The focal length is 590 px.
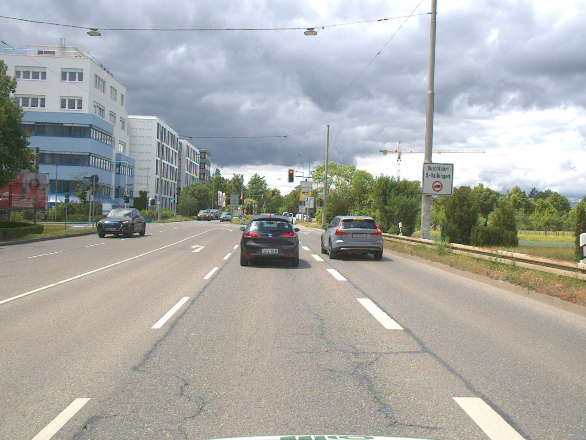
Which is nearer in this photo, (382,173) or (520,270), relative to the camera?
(520,270)

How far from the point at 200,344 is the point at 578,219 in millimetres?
43129

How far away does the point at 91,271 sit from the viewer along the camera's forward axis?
15366 millimetres

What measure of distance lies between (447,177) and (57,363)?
66.2ft

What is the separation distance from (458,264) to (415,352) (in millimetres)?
9756

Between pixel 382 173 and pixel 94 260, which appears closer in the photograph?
pixel 94 260

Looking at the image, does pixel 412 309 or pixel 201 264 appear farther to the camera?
pixel 201 264

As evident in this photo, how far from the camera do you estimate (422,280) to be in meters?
14.3

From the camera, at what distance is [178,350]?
6673 mm

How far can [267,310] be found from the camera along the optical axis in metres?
9.55

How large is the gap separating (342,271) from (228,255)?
7.00m

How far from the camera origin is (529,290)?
11.5m

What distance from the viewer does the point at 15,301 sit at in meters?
10.1

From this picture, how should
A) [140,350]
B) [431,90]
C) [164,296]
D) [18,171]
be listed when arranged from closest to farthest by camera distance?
[140,350] → [164,296] → [431,90] → [18,171]

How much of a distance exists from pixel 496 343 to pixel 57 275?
1070 centimetres

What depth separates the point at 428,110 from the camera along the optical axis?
2426 cm

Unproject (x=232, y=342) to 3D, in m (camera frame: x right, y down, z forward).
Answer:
(-0.74, 1.42, 7.21)

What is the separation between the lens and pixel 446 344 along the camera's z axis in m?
7.32

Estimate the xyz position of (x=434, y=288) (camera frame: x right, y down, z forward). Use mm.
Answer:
(3045, 1405, 12670)

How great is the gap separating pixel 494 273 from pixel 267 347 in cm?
844

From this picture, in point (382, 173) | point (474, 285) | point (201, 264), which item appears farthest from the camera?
point (382, 173)

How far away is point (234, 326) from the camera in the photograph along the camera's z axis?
8.18 m

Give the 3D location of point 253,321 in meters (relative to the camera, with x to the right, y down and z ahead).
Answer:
(-0.56, 1.39, 8.53)
